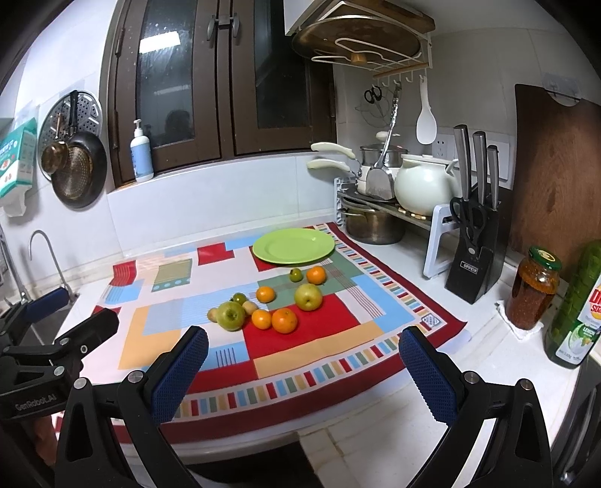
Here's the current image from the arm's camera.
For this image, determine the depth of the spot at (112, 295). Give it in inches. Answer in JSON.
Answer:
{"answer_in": 17.7}
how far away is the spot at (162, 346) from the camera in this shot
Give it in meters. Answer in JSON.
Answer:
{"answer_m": 0.325}
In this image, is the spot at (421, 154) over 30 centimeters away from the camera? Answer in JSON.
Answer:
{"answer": true}
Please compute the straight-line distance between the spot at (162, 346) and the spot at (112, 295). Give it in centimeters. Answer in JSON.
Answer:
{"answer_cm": 29.5}
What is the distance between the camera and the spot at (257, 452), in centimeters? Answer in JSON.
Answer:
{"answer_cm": 19.8}
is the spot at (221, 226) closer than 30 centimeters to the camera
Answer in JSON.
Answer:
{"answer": false}
